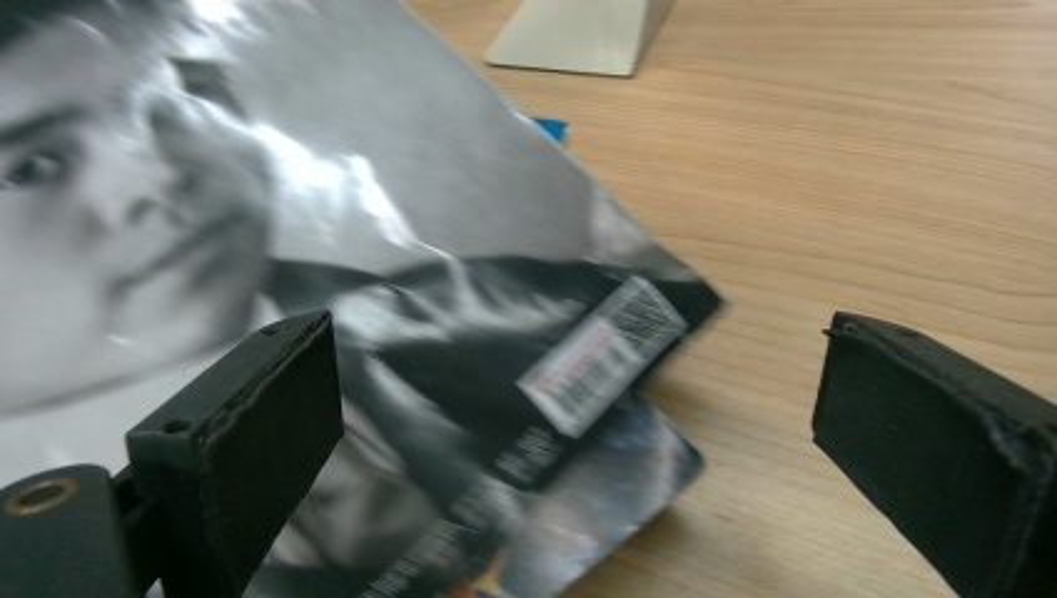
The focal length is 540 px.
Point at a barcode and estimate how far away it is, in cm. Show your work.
Position in the image: (589, 367)
Endpoints: (543, 413), (661, 295)
Span in pixels = √((661 − 543)² + (413 − 295)²) = 167 px
Physical span ≈ 3.8 cm
Depth = focal length × physical span / span in pixels = 540 × 3.8 / 167 = 12.3 cm
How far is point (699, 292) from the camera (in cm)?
12.4
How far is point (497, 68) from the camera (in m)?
0.281
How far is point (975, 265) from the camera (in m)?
0.168
